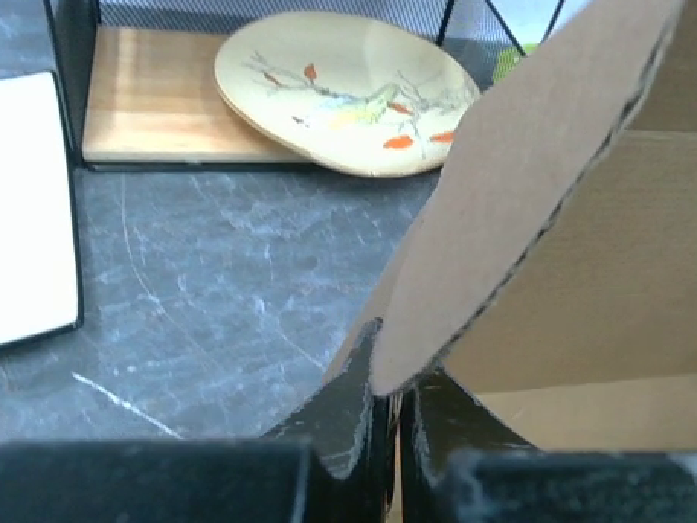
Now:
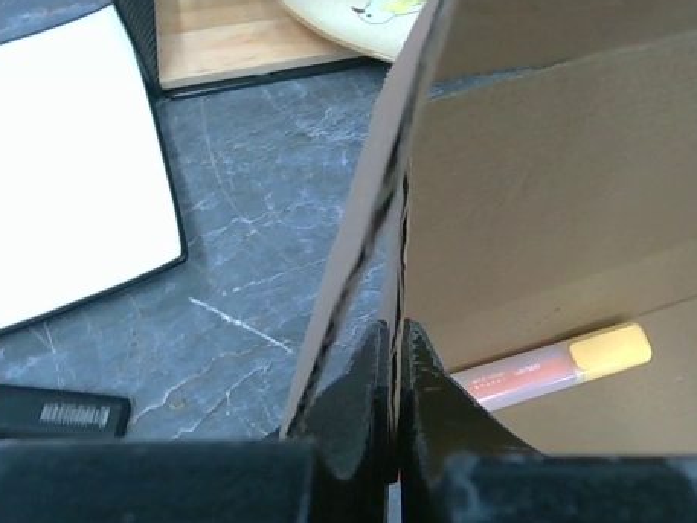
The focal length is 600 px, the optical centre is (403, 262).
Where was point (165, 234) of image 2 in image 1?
[63, 295]
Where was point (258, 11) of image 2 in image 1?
[198, 106]
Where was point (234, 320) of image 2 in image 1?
[122, 403]
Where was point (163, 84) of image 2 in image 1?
[86, 154]
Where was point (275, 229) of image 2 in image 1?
[184, 311]
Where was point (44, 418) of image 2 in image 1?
out of view
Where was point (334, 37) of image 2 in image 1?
[276, 136]
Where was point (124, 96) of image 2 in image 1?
[40, 157]
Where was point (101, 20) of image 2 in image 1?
[33, 81]
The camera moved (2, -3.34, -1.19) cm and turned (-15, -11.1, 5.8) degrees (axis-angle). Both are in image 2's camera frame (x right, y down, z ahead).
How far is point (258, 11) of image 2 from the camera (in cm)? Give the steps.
Same point in image 1: (198, 106)
Lens distortion: small
Without the rotation = (198, 106) rotated by (15, 11.1, -5.8) degrees = (284, -47)
Shift in y = -47 - 11 = -58 px
Pixels from centre = -47 - 262 = -309 px
Depth = (focal length × move down - pixels from centre × move ahead) / shift = (600 × (-3.34) - (-309) × (-1.19)) / (-58) = (-2004 - 367.71) / (-58) = -2371.71 / (-58) = 40.9 cm
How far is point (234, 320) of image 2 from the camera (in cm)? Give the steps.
Same point in image 1: (122, 403)
Lens distortion: small
Without the rotation = (122, 403) rotated by (15, 11.1, -5.8) degrees = (266, 259)
Shift in y = 259 - 320 = -61 px
Pixels from centre = 259 - 262 = -3 px
Depth = (focal length × move down - pixels from centre × move ahead) / shift = (600 × (-3.34) - (-3) × (-1.19)) / (-61) = (-2004 - 3.57) / (-61) = -2007.57 / (-61) = 32.9 cm
